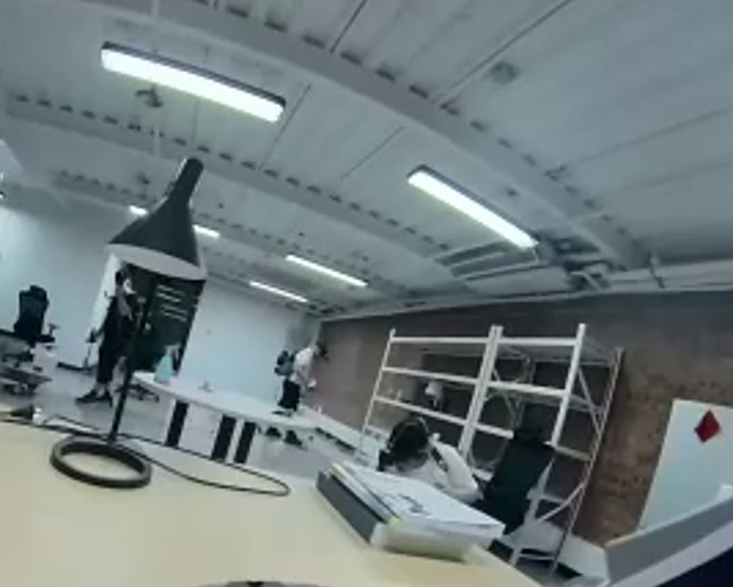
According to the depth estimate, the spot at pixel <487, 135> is 3.1m from the camera.
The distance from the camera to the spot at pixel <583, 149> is 2.9m.
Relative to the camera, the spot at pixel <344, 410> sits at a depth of 5.3m.
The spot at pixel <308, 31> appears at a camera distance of 2.4m.
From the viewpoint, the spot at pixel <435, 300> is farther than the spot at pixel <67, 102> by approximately 2.3m.
